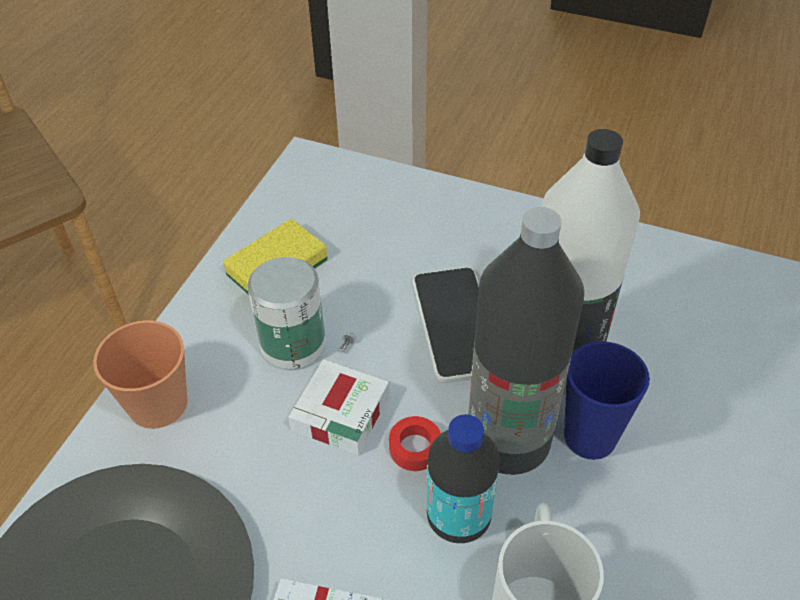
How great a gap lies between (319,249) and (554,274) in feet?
1.41

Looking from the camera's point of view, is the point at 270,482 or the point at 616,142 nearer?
the point at 616,142

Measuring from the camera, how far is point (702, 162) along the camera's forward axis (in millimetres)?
2510

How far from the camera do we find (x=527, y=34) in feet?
9.71

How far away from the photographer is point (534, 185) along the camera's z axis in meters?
2.45

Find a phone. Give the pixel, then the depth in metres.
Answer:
[449, 319], 1.002 metres

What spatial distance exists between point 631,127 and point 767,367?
1.78 metres

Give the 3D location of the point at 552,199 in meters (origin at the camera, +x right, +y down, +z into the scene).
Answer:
(0.137, -0.090, 0.784)

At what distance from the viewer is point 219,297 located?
1.04 meters

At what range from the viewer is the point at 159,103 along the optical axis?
8.944ft

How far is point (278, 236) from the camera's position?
3.507 feet

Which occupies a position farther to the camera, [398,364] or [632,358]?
[398,364]

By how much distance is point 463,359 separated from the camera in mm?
964

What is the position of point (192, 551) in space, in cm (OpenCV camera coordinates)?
(-19.6, 23.8, 82.2)

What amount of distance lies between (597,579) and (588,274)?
0.27 meters

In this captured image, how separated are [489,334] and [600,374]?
19.2 centimetres

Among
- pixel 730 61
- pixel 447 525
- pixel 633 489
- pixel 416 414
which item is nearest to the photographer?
pixel 447 525

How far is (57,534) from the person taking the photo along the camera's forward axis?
831mm
